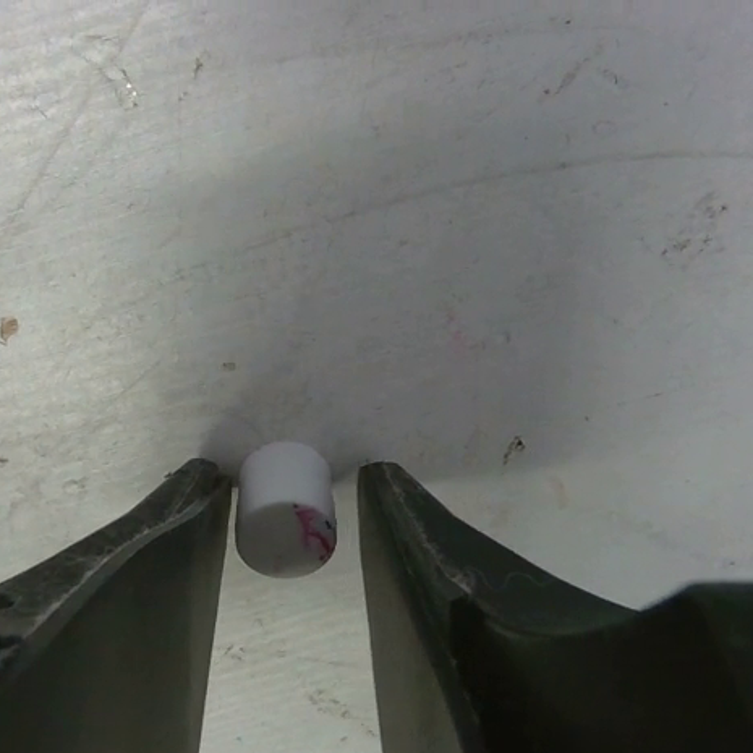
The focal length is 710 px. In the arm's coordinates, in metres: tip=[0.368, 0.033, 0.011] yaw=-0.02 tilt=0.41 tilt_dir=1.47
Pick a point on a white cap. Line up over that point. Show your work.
White cap: pixel (287, 525)
Where the gripper would land: (289, 473)
Gap right in the picture ≈ -0.001 m
Gap up in the picture ≈ 0.000 m
Picture right, in the arm's axes = (cos(yaw), sin(yaw)) = (cos(-0.02), sin(-0.02)) = (1.000, -0.020)
Picture up, in the arm's axes = (-sin(yaw), cos(yaw)) = (0.020, 1.000)
Move = gap right × picture right + gap up × picture up = -0.001 × (1.000, -0.020) + 0.000 × (0.020, 1.000) = (-0.001, 0.000) m
Goal = tip + move = (0.368, 0.033) + (-0.001, 0.000) = (0.367, 0.033) m
Distance to move = √((-0.001)² + 0.000²) = 0.001 m
Lined up before moving (within 0.02 m)? 0.001 < 0.02, so yes
